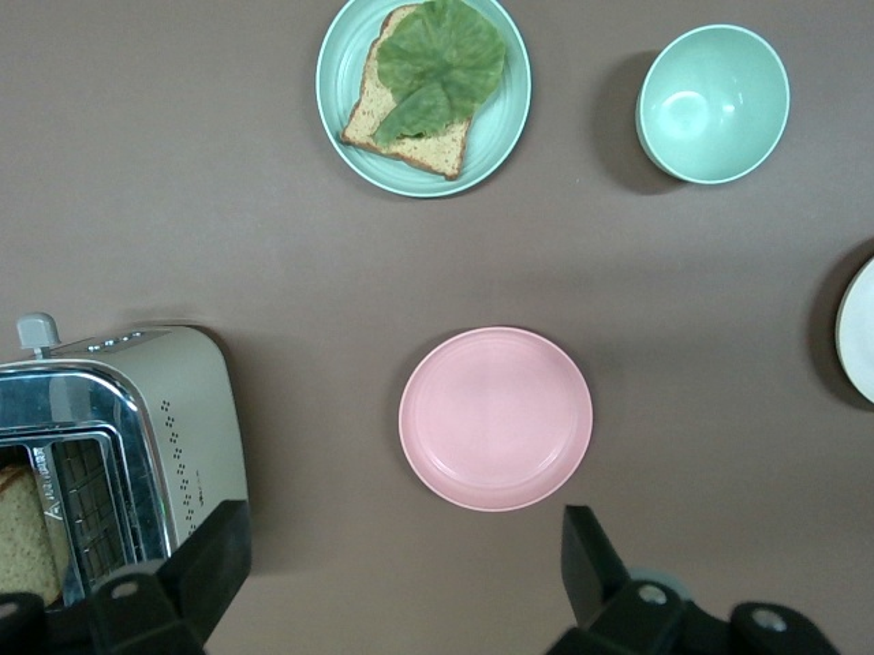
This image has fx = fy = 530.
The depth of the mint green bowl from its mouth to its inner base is 4 centimetres.
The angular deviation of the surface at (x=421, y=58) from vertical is 82°.
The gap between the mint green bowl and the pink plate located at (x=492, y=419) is 19 centimetres.
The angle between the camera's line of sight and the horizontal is 81°.
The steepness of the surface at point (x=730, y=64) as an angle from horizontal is 51°.
